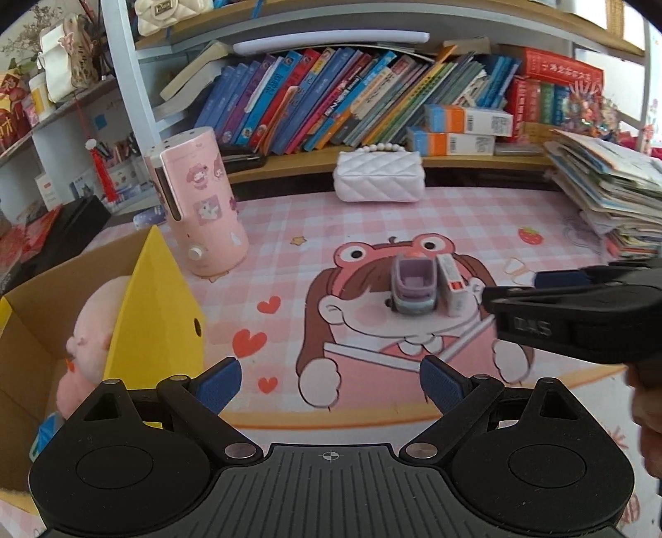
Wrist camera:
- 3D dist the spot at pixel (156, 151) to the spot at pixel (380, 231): 270 mm
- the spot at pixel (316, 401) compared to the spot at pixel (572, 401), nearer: the spot at pixel (572, 401)
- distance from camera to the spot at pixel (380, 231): 370 mm
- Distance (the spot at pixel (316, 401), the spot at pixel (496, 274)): 221 mm
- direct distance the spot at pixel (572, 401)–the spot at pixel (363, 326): 208 mm
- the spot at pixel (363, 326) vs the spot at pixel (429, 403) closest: the spot at pixel (429, 403)
